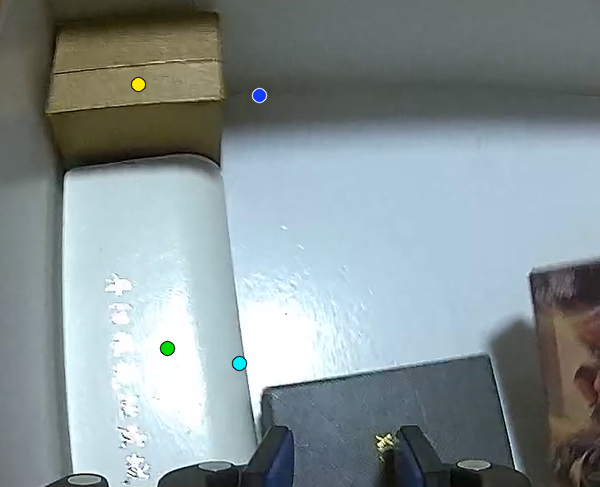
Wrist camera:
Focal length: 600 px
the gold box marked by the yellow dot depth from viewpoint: 188 mm.
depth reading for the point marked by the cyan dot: 194 mm.
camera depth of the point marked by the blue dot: 255 mm.
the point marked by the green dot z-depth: 183 mm.
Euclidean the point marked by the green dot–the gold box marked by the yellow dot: 86 mm.
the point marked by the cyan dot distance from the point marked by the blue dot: 120 mm.
